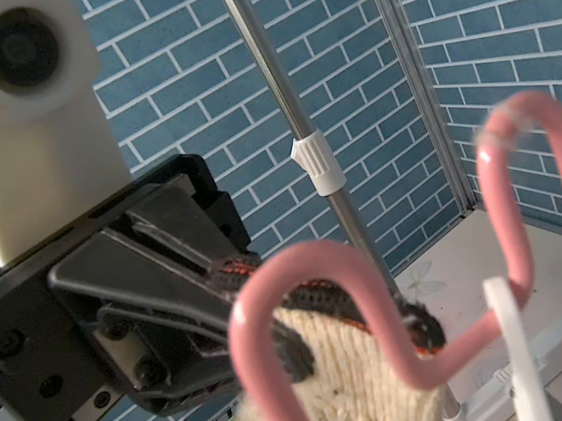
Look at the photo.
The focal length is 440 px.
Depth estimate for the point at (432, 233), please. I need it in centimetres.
96.1 centimetres
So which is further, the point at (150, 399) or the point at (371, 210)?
The point at (371, 210)
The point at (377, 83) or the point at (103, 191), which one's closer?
The point at (103, 191)
